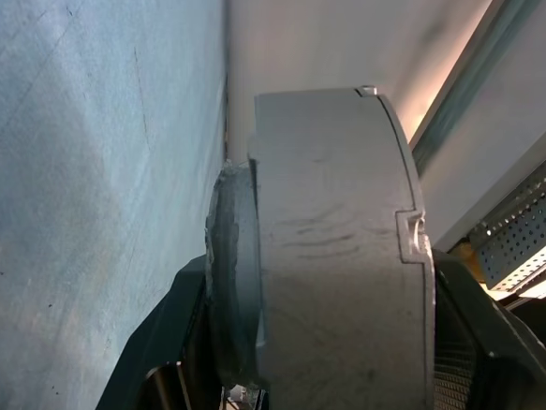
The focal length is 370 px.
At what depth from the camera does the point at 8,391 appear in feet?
0.35

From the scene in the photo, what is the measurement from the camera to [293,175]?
68mm

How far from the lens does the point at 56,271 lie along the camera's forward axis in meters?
0.13

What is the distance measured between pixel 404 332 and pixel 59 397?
0.448 feet

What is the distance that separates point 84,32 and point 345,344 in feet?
0.48

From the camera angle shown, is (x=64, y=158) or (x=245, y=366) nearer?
(x=245, y=366)

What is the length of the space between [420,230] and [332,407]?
3.4 centimetres

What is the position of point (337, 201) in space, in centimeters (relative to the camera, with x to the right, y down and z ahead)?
(1.2, -0.1, 6.6)

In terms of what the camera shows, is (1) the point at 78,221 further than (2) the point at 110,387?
Yes

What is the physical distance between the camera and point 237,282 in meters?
0.07

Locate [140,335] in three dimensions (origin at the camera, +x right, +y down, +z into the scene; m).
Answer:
(-0.024, 0.024, 0.067)

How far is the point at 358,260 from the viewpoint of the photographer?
0.06 metres

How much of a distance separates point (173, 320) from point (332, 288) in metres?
0.03

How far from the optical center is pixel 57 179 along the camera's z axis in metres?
0.13

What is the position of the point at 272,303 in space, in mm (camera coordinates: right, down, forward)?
(0, 17, 62)

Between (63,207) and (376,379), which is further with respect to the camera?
(63,207)

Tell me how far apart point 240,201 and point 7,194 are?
0.07 metres

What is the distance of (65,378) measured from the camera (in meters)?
0.14

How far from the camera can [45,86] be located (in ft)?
0.39

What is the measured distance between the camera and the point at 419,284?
0.06m
